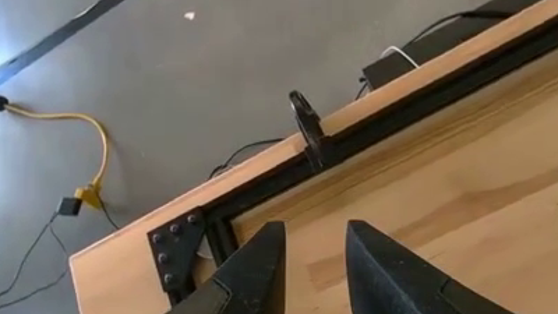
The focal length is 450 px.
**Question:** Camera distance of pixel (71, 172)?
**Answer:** 65.4 inches.

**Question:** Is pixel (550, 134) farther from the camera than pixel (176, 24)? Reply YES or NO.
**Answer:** NO.

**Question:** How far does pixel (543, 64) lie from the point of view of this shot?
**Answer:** 14.7 inches.

